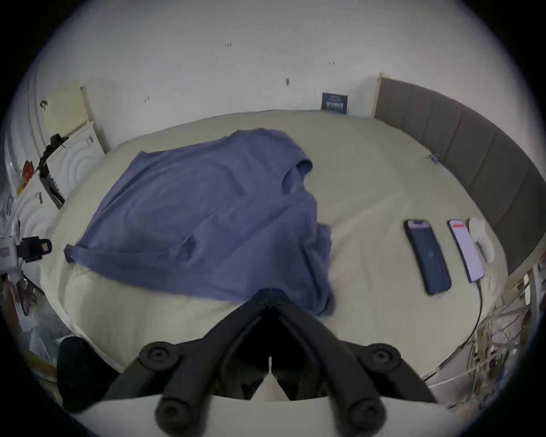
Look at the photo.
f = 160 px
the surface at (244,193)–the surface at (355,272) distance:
21.9 cm
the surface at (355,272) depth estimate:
19.3 cm
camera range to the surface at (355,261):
20.4 cm
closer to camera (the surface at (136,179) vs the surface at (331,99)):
the surface at (136,179)
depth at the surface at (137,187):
30.8 cm
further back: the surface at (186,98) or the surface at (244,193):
the surface at (186,98)
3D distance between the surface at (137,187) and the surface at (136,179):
5.2 cm
